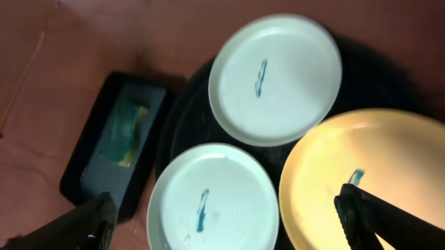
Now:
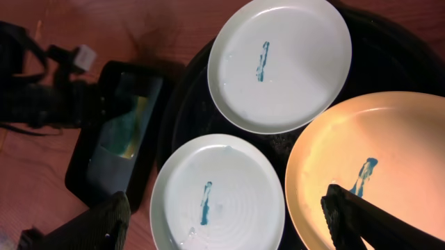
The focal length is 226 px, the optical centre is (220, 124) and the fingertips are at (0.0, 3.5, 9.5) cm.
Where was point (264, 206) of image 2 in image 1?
[259, 215]
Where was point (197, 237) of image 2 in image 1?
[193, 244]
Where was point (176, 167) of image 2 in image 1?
[174, 175]
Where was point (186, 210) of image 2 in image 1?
[183, 217]
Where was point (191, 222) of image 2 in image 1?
[187, 229]
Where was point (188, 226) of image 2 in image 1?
[183, 233]
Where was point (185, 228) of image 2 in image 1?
[181, 235]
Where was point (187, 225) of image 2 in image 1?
[183, 232]
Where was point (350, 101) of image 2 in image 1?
[340, 116]
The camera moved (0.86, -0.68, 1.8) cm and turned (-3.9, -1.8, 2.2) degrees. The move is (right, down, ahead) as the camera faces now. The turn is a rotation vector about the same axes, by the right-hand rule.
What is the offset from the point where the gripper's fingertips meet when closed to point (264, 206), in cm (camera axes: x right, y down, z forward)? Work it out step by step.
In image 1: (259, 215)
Lens distortion: small
Corrected for the turn = (259, 215) rotated by (3.9, 1.8, -2.2) degrees = (268, 196)
Shift in y = 196 - 206 = -10 px
Pixels from centre = 196 - 124 = 72 px
Depth = (focal length * move down - pixels from centre * move ahead) / shift = (226 * (-0.68) - 72 * 1.8) / (-10) = (-153.68 - 129.6) / (-10) = -283.28 / (-10) = 28.3 cm
Right of the camera = (x - centre x) * depth / focal length = (264 - 220) * 28.3 / 226 = 5.5 cm
Down from the camera = (y - centre y) * depth / focal length = (206 - 124) * 28.3 / 226 = 10.3 cm
From the fingertips = (right, down, depth) - fingertips = (5.5, 10.3, 28.3) - (0.0, 3.5, 9.5) = (5.5, 6.8, 18.8) cm
Between the fingers? no
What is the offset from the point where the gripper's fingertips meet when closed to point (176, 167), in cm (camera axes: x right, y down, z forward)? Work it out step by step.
In image 1: (174, 175)
Lens distortion: small
Corrected for the turn = (174, 175) rotated by (3.9, 1.8, -2.2) degrees = (184, 160)
Shift in x = 184 - 176 = 8 px, too small to triangulate
Depth: about 33.5 cm
Right of the camera = (x - centre x) * depth / focal length = (176 - 220) * 33.5 / 226 = -6.5 cm
Down from the camera = (y - centre y) * depth / focal length = (167 - 124) * 33.5 / 226 = 6.4 cm
From the fingertips = (right, down, depth) - fingertips = (-6.5, 6.4, 33.5) - (0.0, 3.5, 9.5) = (-6.5, 2.9, 24.0) cm
Between the fingers? no
